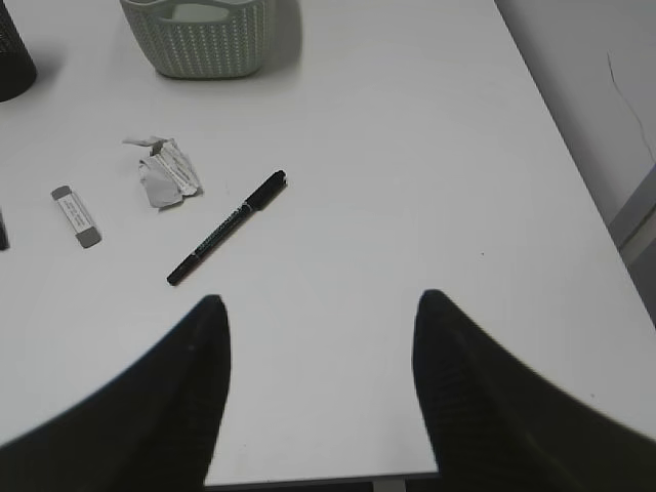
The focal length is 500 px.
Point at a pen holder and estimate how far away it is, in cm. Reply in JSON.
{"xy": [190, 38], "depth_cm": 48.4}
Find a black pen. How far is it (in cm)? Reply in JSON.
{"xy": [258, 200], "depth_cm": 42.6}
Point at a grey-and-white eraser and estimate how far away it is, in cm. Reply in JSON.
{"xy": [87, 235], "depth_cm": 40.3}
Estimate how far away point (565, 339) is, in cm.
36.3
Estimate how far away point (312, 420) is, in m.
0.324
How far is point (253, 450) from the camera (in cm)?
31.3
